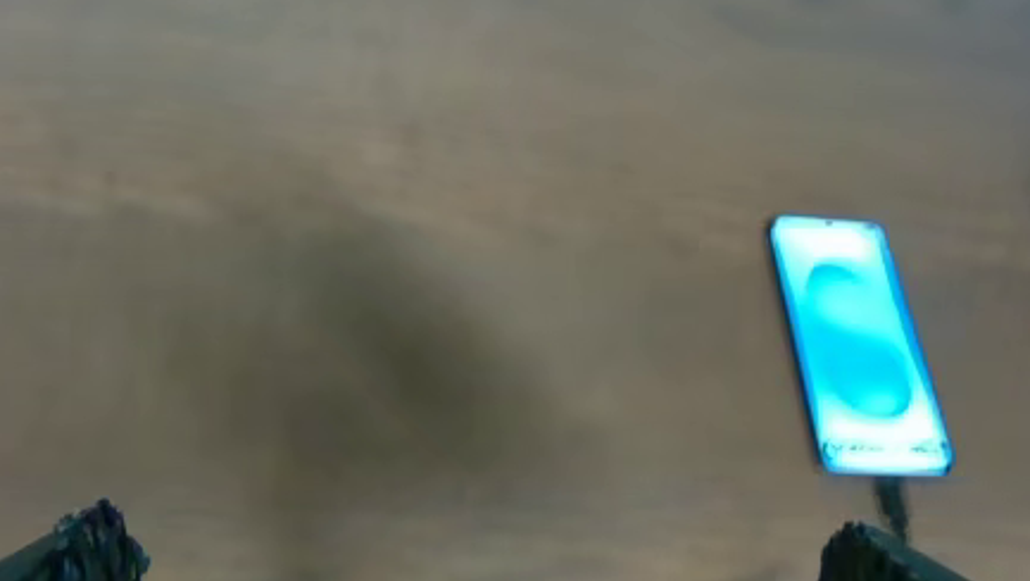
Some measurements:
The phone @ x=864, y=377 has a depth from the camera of 42.5 centimetres.
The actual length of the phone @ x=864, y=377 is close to 15.7 centimetres.
